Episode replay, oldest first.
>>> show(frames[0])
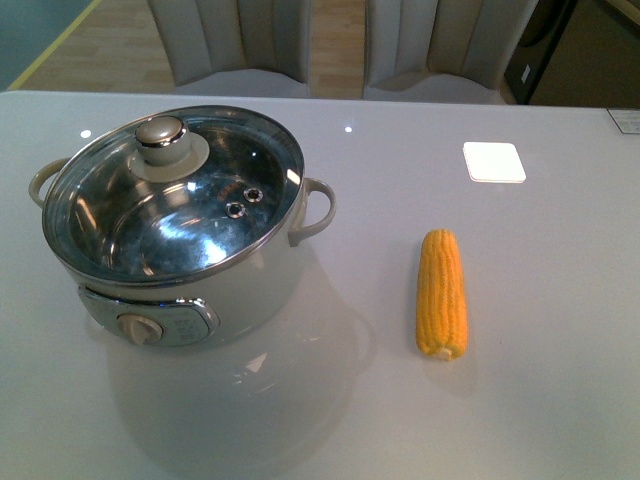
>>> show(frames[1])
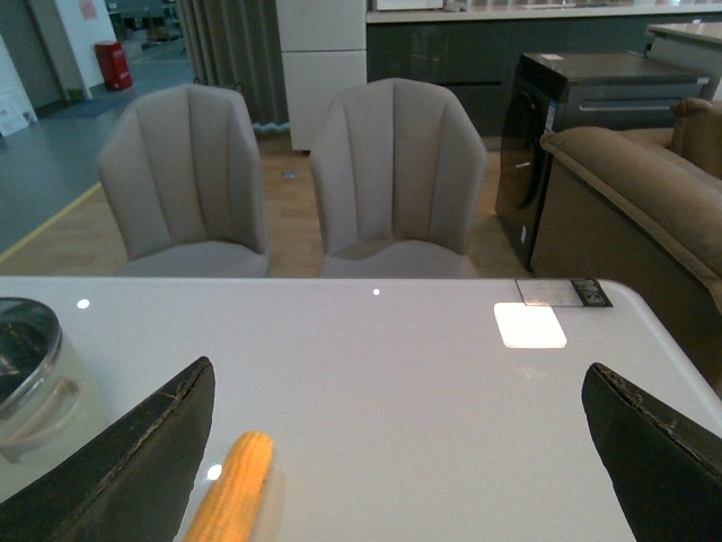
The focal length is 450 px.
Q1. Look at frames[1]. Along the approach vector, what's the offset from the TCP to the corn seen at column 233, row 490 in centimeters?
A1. The remaining forward travel before the fingers are even with the corn seen at column 233, row 490 is 17.0 cm.

